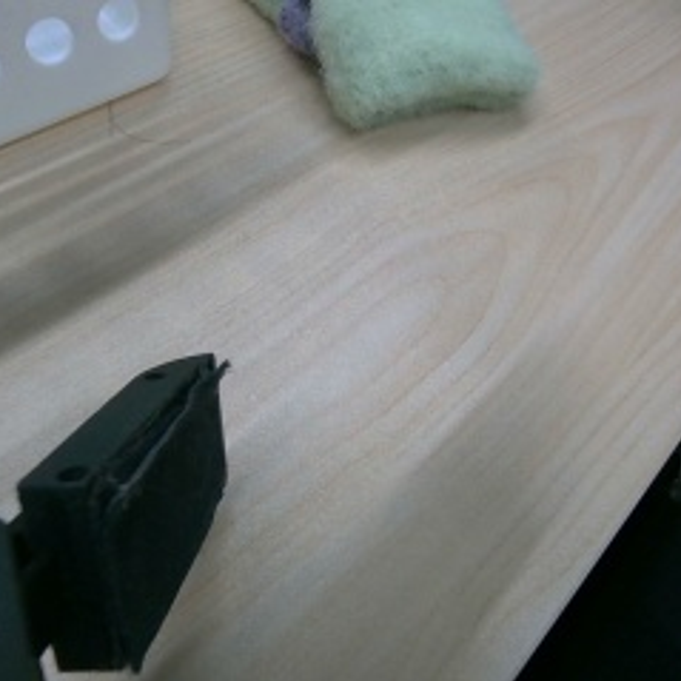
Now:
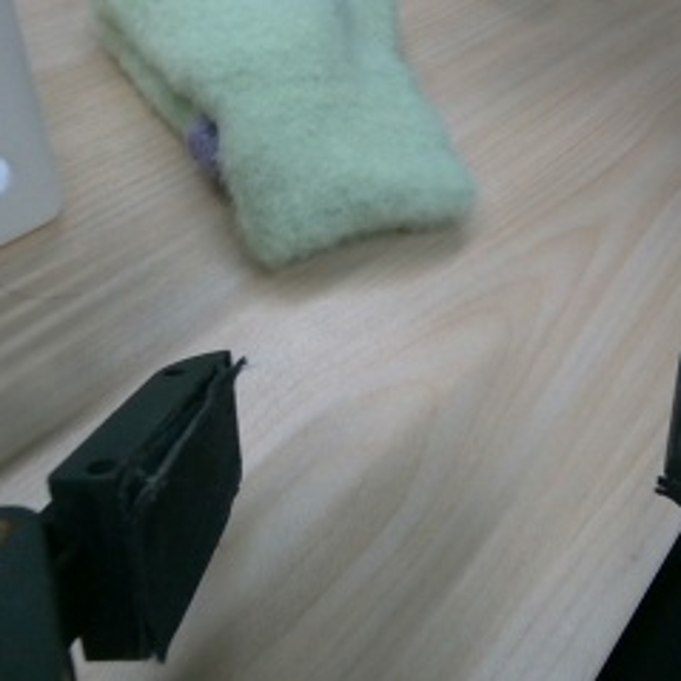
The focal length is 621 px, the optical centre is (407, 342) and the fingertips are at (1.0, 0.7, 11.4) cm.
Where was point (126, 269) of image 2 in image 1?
[228, 123]
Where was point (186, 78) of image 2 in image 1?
out of view
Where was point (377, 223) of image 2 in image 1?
[453, 88]
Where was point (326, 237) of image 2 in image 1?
[408, 96]
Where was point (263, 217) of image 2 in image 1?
[353, 75]
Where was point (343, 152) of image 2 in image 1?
[423, 22]
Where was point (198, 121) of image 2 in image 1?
out of view
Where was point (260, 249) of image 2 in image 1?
[349, 104]
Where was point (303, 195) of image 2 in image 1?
[388, 56]
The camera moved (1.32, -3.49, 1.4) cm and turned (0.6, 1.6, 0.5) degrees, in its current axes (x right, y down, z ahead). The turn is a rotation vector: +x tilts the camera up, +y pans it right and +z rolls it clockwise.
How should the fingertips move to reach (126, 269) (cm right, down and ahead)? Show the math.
Same point in image 1: (228, 123)
Lens distortion: small
Without the rotation = (228, 123) rotated by (-0.6, -1.6, -0.5) degrees = (208, 130)
Disparity in y = 130 - 269 = -139 px
Pixels from centre = 130 - 342 = -212 px
Depth = (focal length * move down - pixels from centre * move ahead) / disparity = (621 * (-3.49) - (-212) * 1.4) / (-139) = (-2167.29 - (-296.8)) / (-139) = -1870.49 / (-139) = 13.5 cm
Right of the camera = (x - centre x) * depth / focal length = (126 - 407) * 13.5 / 621 = -6.1 cm
Down from the camera = (y - centre y) * depth / focal length = (269 - 342) * 13.5 / 621 = -1.6 cm
From the fingertips = (right, down, depth) - fingertips = (-6.1, -1.6, 13.5) - (1.0, 0.7, 11.4) = (-7.1, -2.3, 2.1) cm
Is that point where the fingertips would close? no
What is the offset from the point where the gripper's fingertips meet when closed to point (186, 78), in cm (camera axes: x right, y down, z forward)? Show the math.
Same point in image 1: out of view, so can't triangulate
Depth by eye: about 13.8 cm
Right of the camera = (x - centre x) * depth / focal length = (186 - 407) * 13.8 / 621 = -4.9 cm
Down from the camera = (y - centre y) * depth / focal length = (78 - 342) * 13.8 / 621 = -5.9 cm
From the fingertips = (right, down, depth) - fingertips = (-4.9, -5.9, 13.8) - (1.0, 0.7, 11.4) = (-5.9, -6.6, 2.4) cm
Is that point where the fingertips would close? no
